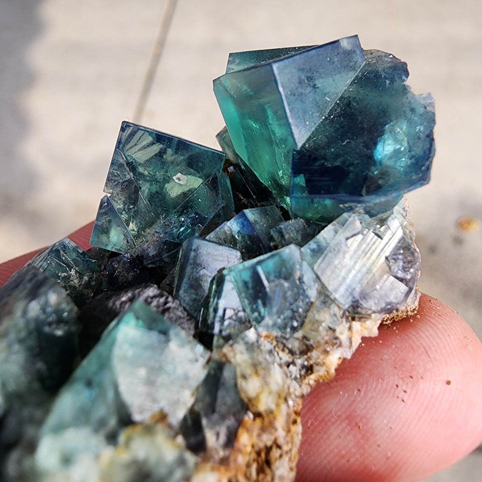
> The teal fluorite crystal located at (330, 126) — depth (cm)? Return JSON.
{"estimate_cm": 5.4}
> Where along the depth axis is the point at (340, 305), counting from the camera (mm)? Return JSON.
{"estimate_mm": 52}
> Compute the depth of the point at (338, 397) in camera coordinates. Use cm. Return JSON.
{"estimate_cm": 6.5}
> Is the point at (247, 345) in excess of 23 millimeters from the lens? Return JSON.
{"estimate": true}
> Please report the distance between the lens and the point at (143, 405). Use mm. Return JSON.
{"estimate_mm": 44}
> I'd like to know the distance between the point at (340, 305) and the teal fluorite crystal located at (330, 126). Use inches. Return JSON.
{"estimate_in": 0.5}
